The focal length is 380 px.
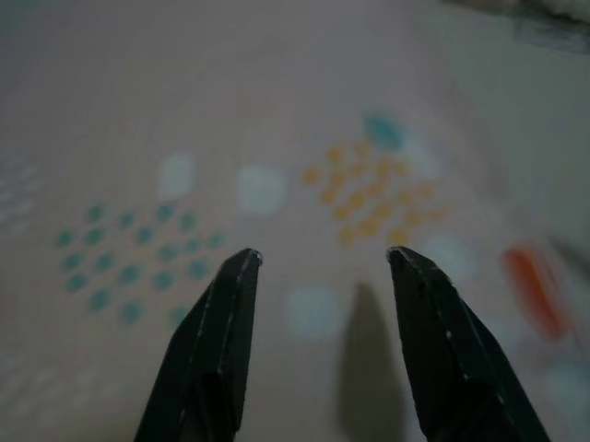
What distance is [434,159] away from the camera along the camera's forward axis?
17.3 cm

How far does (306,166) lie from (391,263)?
74 millimetres

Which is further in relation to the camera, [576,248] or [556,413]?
[576,248]

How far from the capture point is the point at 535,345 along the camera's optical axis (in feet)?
0.407

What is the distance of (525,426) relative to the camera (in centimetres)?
6.0

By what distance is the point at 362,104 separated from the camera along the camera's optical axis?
0.647 ft

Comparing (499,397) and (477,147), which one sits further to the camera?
(477,147)

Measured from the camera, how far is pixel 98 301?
0.486 feet

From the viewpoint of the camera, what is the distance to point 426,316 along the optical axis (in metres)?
0.082

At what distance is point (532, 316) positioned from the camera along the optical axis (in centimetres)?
13.1

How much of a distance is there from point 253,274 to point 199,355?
36 millimetres

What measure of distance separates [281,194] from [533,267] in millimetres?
103

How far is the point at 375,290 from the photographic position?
13.4cm

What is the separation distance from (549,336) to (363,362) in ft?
0.215

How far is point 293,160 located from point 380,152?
41 millimetres

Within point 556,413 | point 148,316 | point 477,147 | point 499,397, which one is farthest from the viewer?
point 477,147

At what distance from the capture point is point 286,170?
0.556 feet

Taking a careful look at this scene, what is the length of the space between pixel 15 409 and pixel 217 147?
12.9 centimetres

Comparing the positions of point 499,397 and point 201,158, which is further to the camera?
point 201,158

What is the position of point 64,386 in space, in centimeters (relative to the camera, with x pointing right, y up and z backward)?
(-8.3, -5.9, -13.3)

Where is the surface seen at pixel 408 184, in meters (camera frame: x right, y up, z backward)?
(0.048, 0.015, -0.163)

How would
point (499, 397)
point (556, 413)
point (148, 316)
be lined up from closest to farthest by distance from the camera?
1. point (499, 397)
2. point (556, 413)
3. point (148, 316)

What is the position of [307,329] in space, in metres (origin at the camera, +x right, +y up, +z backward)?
(0.003, -0.037, -0.125)
